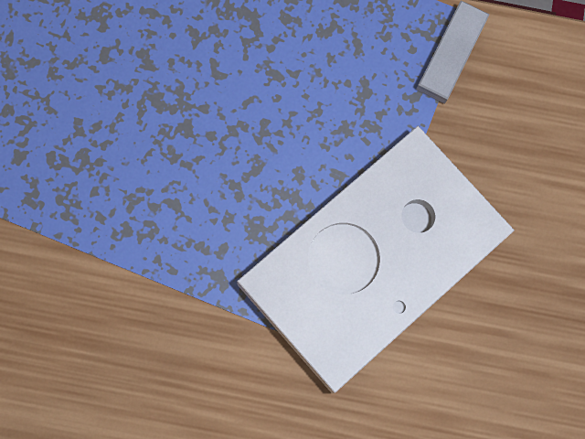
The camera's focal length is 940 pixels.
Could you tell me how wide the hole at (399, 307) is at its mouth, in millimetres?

7

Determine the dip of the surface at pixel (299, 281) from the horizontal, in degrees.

0

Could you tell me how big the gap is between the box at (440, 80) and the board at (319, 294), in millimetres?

23

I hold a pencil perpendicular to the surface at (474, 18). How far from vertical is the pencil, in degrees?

0

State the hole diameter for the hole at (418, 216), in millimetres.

17

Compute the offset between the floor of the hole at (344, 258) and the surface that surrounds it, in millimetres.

5

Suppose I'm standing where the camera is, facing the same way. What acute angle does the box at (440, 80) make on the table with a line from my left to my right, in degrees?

63

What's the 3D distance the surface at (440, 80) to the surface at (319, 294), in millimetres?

132

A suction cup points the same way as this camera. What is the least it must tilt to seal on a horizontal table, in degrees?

11

